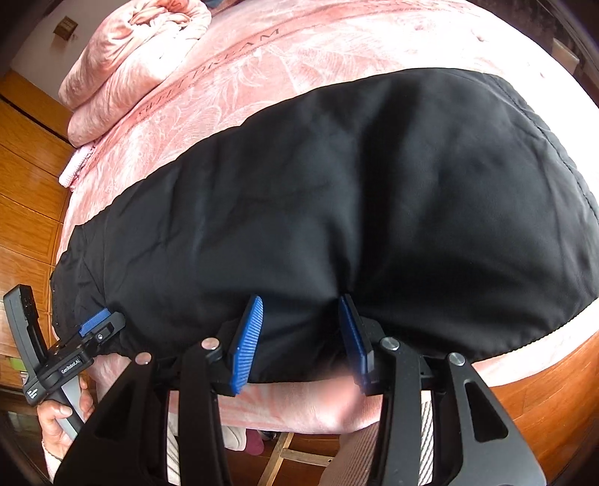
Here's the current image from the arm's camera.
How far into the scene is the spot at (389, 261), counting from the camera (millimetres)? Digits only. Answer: 100
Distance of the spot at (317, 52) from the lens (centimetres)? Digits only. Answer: 20
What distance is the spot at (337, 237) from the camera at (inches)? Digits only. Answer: 4
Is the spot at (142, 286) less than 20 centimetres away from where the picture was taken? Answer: yes
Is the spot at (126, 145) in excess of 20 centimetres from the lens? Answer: yes
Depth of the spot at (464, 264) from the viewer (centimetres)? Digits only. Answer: 9
